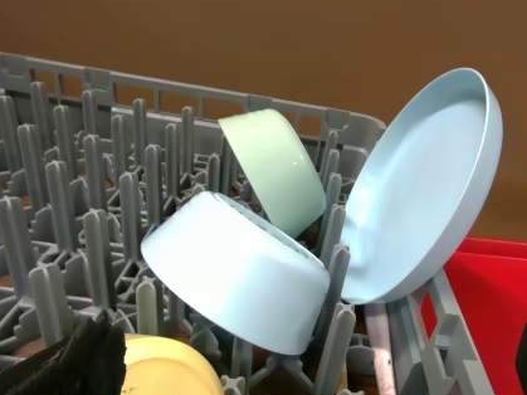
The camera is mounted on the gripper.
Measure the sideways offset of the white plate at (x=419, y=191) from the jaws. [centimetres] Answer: 7.6 cm right or so.
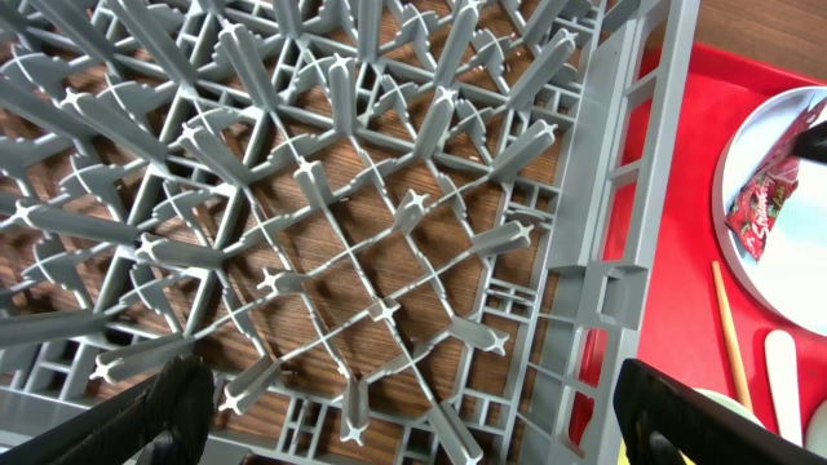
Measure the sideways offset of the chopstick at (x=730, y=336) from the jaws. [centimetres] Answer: 22.5 cm right or so.
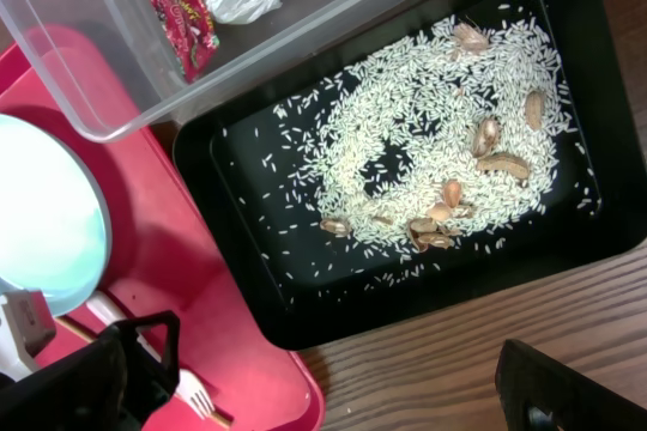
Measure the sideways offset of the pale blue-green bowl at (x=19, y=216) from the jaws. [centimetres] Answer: 26.6 cm left or so.
